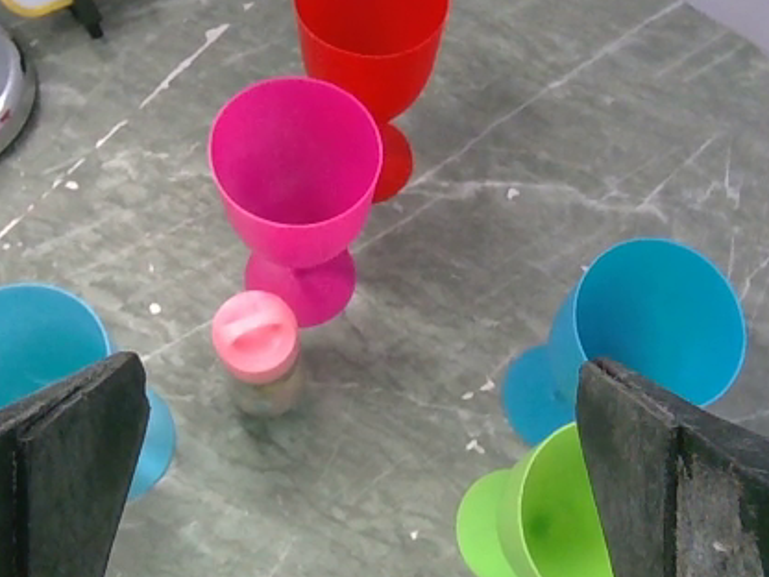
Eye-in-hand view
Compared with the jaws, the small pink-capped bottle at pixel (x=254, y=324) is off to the left.
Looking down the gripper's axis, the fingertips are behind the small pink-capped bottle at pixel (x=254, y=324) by 4.8 in.
